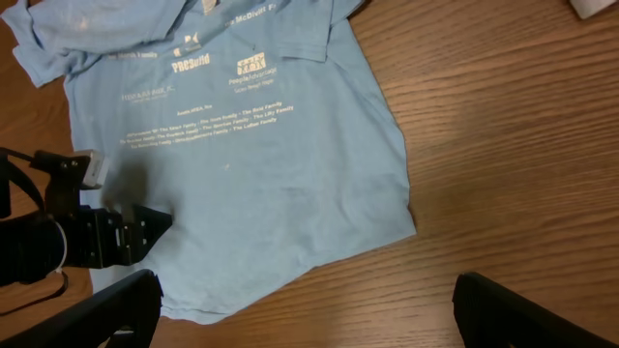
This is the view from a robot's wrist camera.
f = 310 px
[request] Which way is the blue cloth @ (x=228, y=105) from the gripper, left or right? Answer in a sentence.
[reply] Relative to the gripper, the blue cloth is on the left.
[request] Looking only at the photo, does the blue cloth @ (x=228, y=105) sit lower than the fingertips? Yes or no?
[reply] No.
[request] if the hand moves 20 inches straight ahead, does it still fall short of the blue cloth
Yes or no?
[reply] no
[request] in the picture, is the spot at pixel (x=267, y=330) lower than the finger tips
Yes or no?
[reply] Yes.
